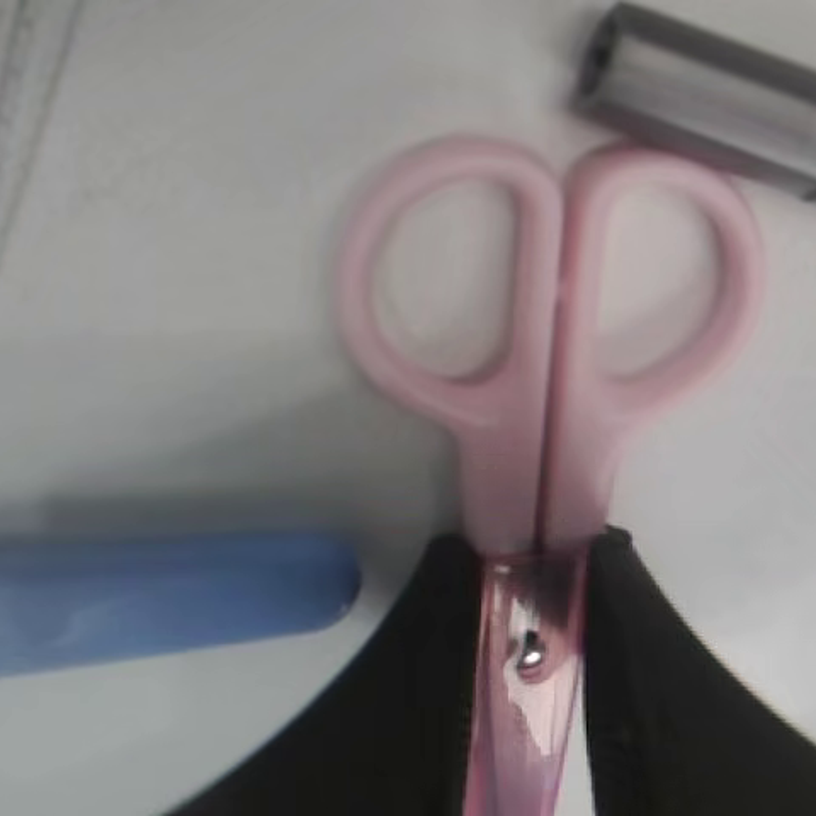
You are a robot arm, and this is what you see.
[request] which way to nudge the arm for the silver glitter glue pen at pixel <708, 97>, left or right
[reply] Right.
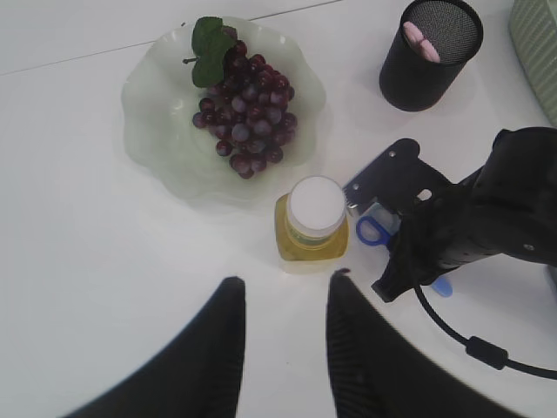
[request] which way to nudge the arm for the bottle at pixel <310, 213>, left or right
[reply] Right.
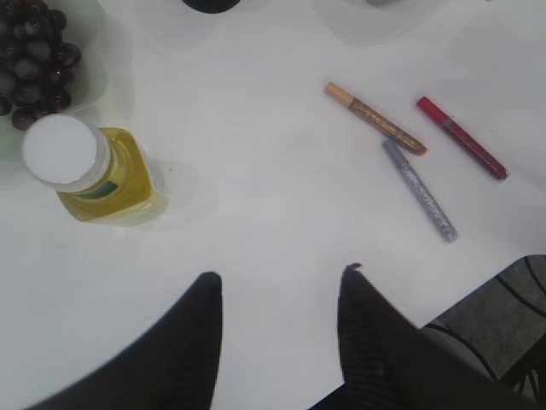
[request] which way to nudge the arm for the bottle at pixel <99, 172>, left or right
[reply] Left.
